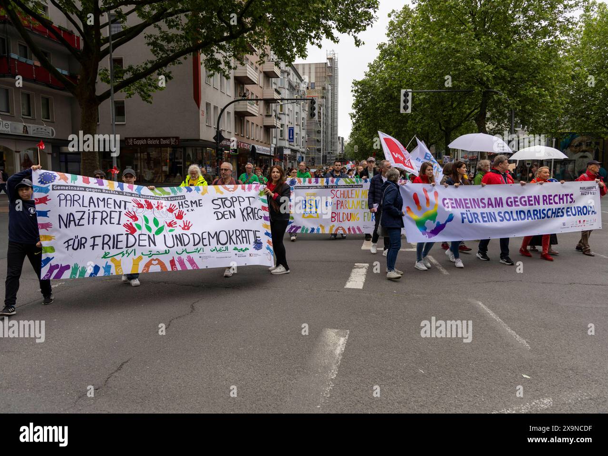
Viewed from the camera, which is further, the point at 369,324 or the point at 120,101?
the point at 120,101

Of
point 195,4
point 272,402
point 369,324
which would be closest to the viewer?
point 272,402

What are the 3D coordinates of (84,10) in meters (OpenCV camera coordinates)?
(-9.07, -8.97, 19.88)

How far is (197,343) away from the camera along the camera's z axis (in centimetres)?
470

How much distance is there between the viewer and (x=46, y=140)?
1300 inches

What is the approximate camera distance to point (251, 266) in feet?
28.9

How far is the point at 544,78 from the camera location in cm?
2759

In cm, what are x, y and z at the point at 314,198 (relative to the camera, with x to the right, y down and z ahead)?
(29, -77, 1269)

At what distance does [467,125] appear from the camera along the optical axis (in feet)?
148

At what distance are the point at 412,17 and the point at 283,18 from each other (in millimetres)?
32960

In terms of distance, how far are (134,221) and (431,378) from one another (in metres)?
4.48

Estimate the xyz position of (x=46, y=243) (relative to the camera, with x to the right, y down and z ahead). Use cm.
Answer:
(-315, 19, 588)

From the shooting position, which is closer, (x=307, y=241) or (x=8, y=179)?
(x=8, y=179)

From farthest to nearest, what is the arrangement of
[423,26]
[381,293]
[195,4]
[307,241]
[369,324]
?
[423,26]
[195,4]
[307,241]
[381,293]
[369,324]

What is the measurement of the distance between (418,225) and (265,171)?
32.7 meters

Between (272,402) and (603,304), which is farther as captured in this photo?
(603,304)

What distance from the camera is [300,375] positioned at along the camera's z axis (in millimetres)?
3924

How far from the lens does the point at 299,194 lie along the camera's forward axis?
41.8 feet

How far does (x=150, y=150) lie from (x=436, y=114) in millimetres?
21203

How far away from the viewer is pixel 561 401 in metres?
3.44

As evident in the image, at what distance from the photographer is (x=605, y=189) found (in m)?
10.1

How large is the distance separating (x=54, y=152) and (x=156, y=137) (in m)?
7.23

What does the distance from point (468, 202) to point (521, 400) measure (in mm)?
5986
